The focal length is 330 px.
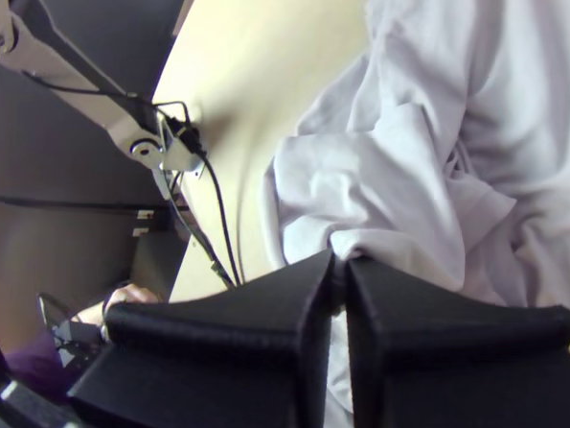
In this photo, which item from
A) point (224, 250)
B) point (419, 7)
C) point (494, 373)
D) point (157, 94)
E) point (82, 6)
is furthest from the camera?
point (82, 6)

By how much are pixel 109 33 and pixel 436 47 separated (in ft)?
5.068

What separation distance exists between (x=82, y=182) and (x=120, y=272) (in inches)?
35.55

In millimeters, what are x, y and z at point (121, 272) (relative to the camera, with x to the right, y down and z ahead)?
(-1258, 466, 2272)

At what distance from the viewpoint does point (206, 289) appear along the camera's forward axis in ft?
1.657

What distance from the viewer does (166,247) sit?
214.2 centimetres

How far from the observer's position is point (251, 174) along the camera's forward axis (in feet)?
1.341

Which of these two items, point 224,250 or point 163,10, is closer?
point 224,250

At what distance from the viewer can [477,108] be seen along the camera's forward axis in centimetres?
19.1

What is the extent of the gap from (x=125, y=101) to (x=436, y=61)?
0.369m

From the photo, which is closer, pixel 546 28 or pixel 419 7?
pixel 546 28

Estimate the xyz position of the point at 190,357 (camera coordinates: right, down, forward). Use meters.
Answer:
(-0.014, 0.021, 0.043)

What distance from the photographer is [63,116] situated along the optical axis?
1.318 meters

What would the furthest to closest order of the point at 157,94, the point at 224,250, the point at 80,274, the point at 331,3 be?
the point at 80,274 → the point at 157,94 → the point at 224,250 → the point at 331,3

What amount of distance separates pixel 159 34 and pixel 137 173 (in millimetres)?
814

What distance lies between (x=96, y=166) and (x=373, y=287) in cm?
189.5

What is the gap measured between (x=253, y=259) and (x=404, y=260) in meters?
0.320

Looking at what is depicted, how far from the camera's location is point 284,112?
1.193ft

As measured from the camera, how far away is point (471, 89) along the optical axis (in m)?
0.190

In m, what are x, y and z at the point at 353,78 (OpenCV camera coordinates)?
(0.056, -0.116, 0.260)

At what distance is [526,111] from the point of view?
0.166 metres

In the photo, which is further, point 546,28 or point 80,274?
point 80,274

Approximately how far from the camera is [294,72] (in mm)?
350
